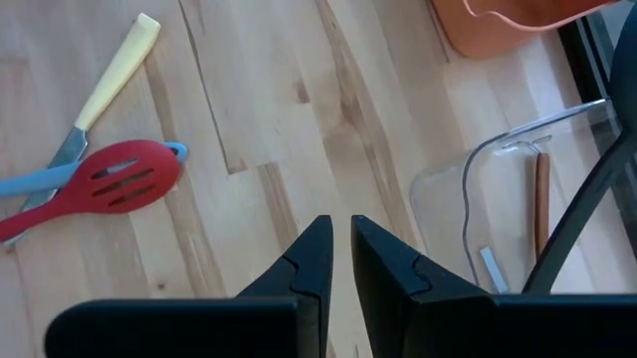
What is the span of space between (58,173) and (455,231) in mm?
342

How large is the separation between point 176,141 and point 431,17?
0.268 meters

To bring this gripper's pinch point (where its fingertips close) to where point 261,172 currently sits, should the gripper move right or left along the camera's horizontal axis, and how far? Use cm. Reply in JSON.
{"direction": "left", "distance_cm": 5.9}

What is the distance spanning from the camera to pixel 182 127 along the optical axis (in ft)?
0.921

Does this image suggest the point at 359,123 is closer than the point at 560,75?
Yes

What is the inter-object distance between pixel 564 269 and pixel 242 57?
365mm

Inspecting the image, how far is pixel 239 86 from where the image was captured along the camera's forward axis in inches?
11.41

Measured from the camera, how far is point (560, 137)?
323 millimetres

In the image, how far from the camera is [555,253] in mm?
258

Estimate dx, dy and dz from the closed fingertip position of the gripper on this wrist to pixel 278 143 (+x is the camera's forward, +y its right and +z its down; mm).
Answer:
(180, -45, -50)

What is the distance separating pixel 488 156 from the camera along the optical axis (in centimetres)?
31.2

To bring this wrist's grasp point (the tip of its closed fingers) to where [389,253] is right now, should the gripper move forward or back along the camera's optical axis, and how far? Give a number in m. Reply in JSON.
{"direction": "back", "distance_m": 0.031}

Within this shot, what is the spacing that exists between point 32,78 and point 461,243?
1.313 feet

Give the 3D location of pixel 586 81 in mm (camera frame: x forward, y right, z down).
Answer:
(323, 271, -98)

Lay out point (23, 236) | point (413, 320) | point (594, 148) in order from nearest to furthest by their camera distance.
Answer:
point (413, 320), point (23, 236), point (594, 148)

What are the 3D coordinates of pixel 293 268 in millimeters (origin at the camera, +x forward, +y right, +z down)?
(70, -5, 19)

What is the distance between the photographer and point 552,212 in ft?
1.030

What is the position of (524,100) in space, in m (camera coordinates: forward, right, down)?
(0.322, 0.207, -0.078)

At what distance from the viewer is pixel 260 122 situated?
11.39 inches

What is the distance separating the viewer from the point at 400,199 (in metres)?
0.298

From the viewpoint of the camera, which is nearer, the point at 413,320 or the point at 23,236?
the point at 413,320

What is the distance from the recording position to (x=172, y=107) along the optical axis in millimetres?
281

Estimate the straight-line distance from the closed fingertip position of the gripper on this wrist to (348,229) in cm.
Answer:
18.4

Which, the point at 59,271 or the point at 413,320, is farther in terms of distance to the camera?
the point at 59,271

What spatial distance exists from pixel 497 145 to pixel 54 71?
1.323 feet

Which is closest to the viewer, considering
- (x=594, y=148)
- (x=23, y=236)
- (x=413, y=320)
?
(x=413, y=320)

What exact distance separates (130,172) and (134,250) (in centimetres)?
6.7
